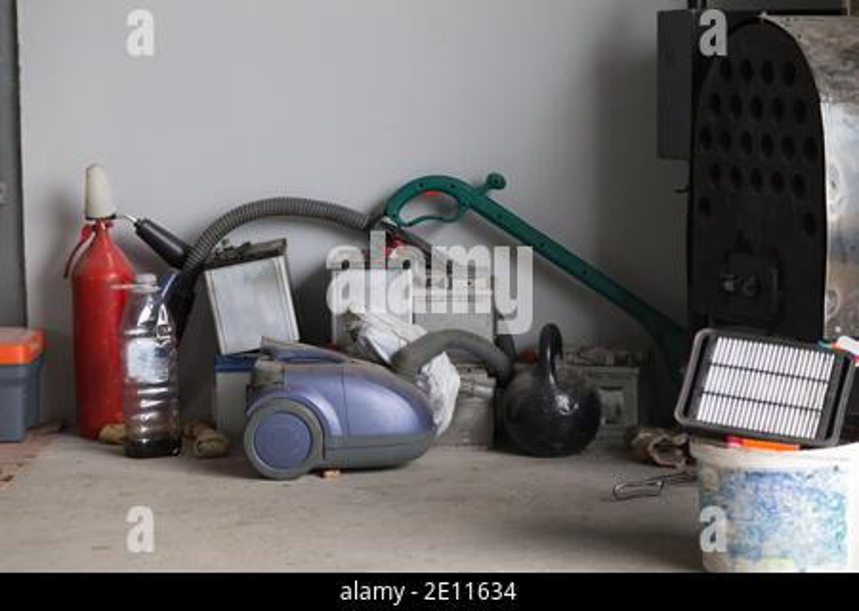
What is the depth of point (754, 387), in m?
2.861
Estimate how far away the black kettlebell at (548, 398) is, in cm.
385.0
